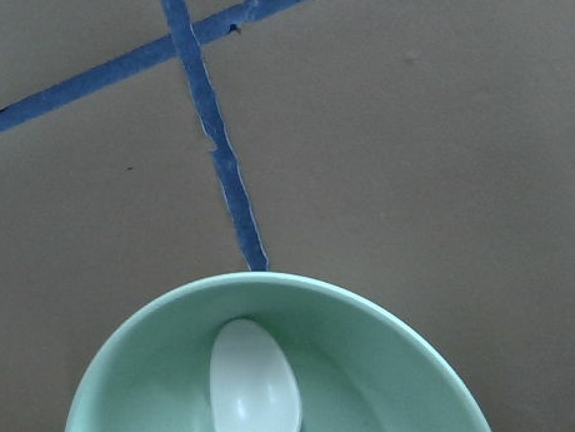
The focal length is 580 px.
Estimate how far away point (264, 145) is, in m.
0.229
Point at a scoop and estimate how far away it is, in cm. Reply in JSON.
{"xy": [255, 403], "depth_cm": 20.8}
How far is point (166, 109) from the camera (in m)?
0.240
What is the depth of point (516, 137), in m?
0.205
